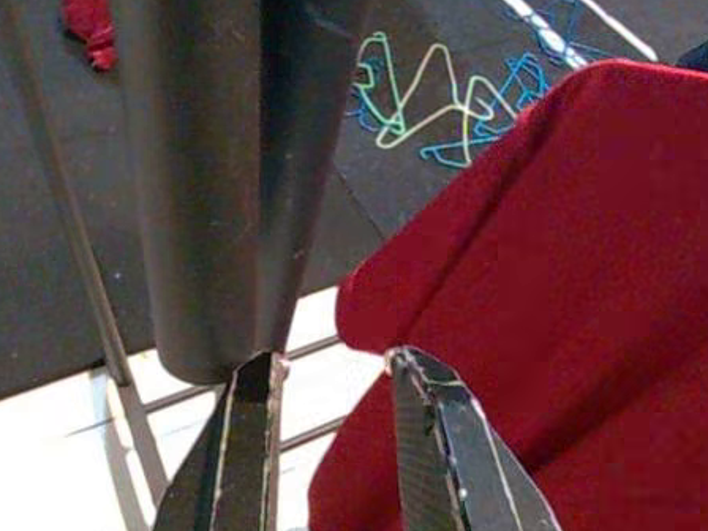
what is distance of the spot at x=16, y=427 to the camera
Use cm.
It's about 80.2 cm away.

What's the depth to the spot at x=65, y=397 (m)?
It's roughly 0.841 m from the lens.

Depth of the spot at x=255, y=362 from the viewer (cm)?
That's 9.9 cm.

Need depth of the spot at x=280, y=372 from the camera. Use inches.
Somewhere near 4.1 in.

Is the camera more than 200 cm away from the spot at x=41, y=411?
no

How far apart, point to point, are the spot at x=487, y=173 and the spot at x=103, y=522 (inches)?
I get 25.5 in.

